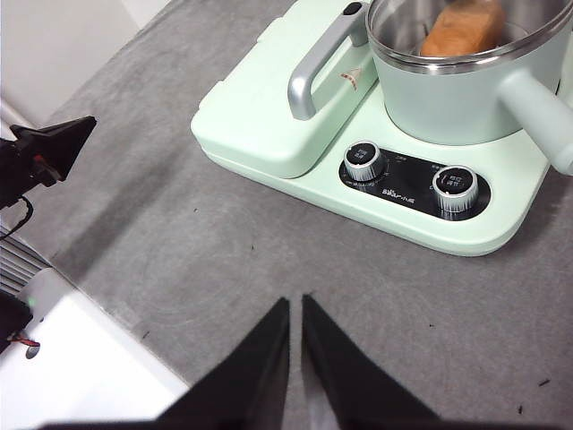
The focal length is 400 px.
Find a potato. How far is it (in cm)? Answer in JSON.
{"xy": [461, 30], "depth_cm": 31.5}
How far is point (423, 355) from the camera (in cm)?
32.3
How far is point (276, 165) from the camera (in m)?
0.392
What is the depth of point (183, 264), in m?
0.462
